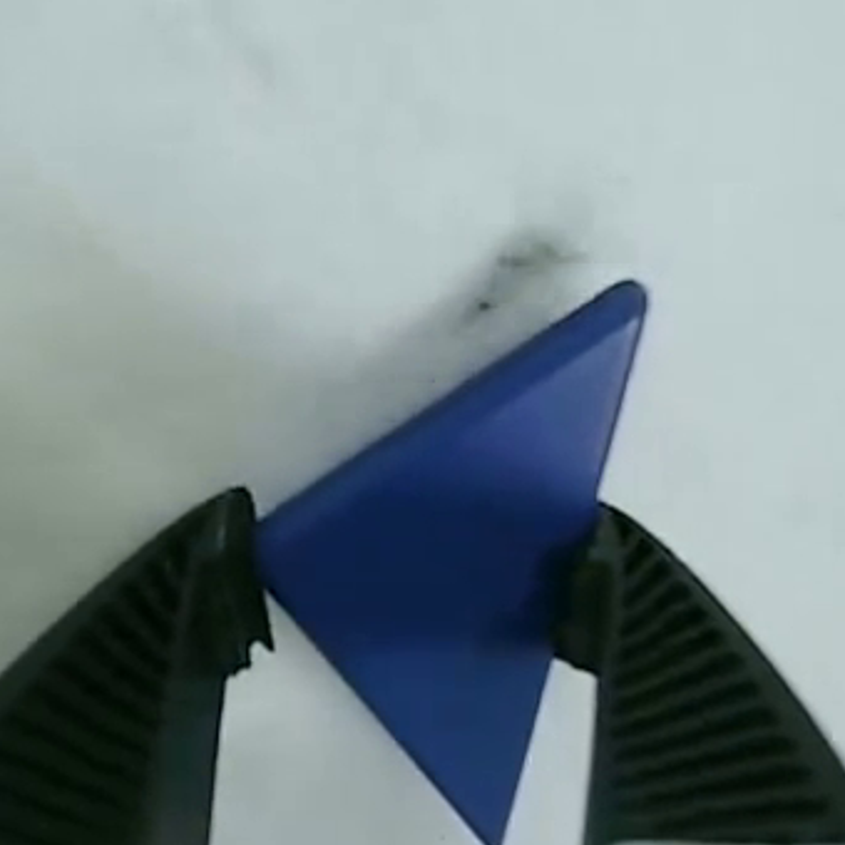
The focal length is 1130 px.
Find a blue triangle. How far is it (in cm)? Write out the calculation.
Position in the image: (421, 557)
Opposite edges: (304, 492), (560, 565)
Span in pixels = sqrt((560 - 304)**2 + (565 - 492)**2) = 266 px
True span ~ 3.2 cm
Distance from the camera = focal length * true span / span in pixels = 1130 * 3.2 / 266 = 13.6 cm
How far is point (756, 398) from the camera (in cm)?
14.8
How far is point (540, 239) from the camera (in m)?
0.134
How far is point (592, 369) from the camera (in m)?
0.132
